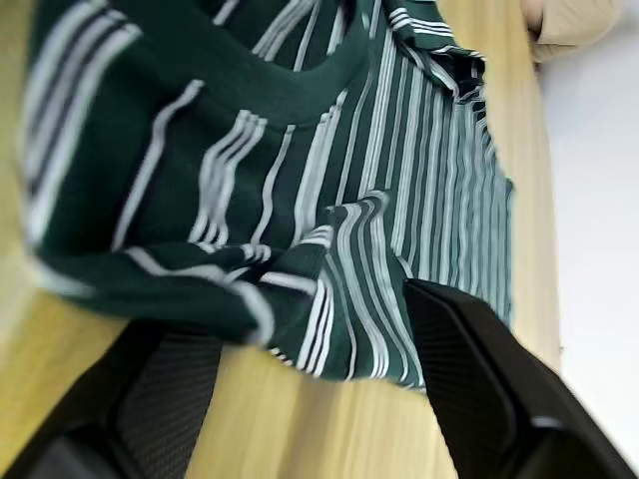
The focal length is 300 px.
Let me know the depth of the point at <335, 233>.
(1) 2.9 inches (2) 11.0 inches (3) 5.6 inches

(3) 5.6 inches

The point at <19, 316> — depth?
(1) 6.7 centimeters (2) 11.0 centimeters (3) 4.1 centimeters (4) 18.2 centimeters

(1) 6.7 centimeters

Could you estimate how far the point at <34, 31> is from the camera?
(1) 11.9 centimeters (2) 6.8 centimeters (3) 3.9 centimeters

(2) 6.8 centimeters

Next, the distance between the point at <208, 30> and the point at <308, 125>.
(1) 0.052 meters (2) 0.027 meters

(1) 0.052 meters

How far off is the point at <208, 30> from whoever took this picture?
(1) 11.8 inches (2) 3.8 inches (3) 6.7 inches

(2) 3.8 inches

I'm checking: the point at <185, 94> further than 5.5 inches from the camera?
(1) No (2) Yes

(1) No

